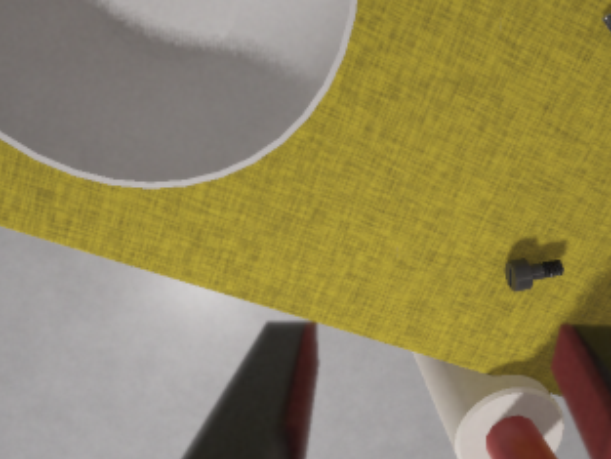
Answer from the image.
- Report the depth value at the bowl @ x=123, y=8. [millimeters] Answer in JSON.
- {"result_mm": 300}
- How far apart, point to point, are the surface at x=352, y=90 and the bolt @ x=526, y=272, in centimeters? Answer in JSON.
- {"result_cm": 16.7}
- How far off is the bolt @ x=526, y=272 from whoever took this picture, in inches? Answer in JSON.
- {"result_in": 13.2}
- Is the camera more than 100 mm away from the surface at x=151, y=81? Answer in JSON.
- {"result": true}
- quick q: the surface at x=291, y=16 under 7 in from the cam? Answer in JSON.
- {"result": false}
